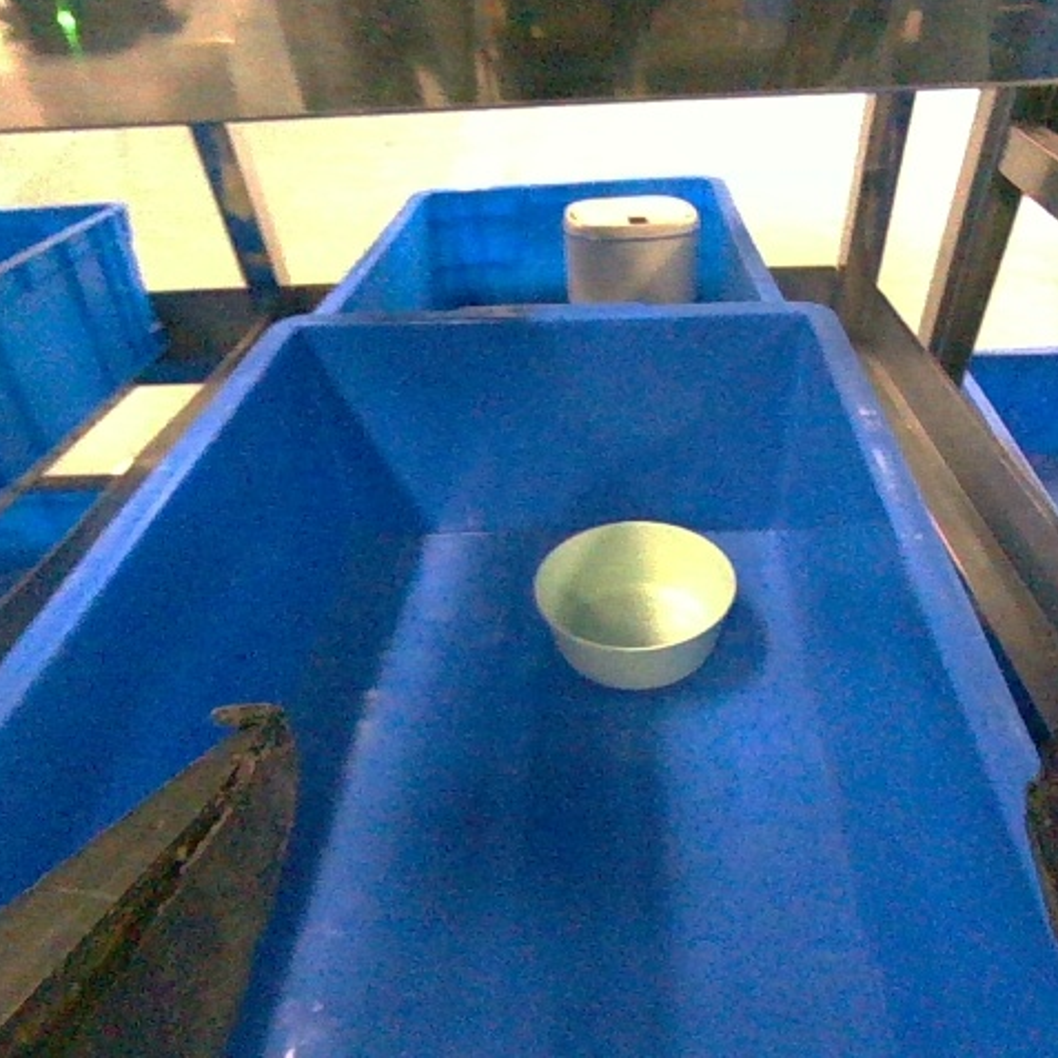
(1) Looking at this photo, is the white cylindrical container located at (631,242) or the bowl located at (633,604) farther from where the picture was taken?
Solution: The white cylindrical container
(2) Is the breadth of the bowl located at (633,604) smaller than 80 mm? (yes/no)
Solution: No
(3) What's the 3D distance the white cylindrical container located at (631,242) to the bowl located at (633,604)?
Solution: 414 mm
